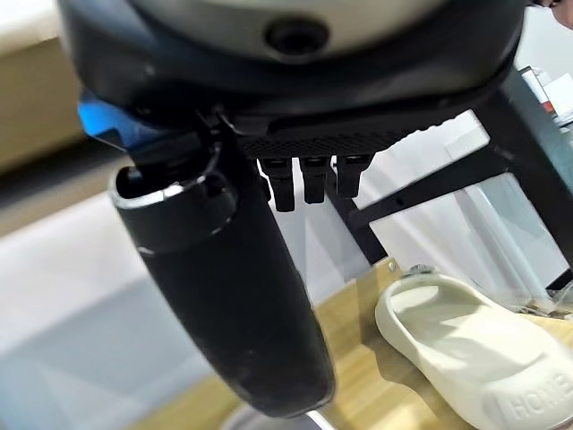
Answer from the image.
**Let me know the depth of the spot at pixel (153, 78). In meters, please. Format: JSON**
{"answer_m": 0.048}

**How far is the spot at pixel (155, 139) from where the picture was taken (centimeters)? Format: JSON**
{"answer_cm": 5.5}

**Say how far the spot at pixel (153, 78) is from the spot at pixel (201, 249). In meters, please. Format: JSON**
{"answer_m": 0.035}

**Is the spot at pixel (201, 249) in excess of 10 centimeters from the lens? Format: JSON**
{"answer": false}

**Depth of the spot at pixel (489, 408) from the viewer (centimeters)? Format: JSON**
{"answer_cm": 11.8}

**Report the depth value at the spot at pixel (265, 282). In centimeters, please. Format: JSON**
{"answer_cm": 7.1}

